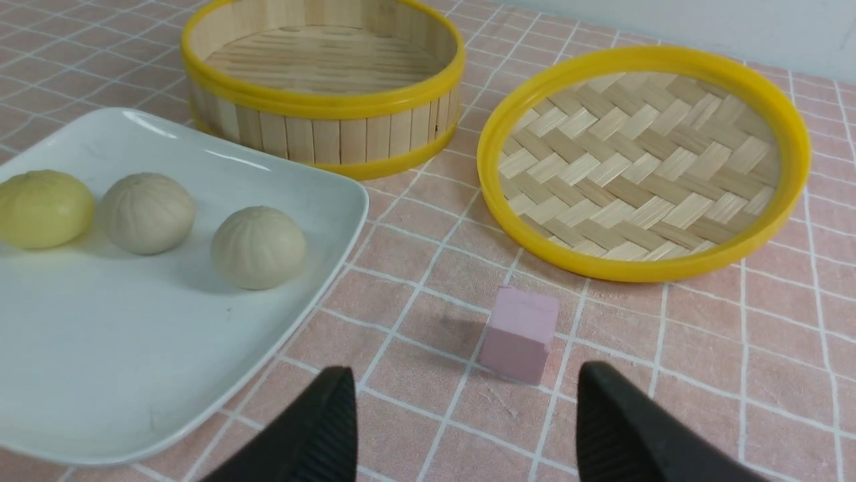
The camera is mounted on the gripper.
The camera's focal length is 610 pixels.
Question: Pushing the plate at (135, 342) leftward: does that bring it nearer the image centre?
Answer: no

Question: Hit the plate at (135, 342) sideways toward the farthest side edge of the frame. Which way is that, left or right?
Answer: right

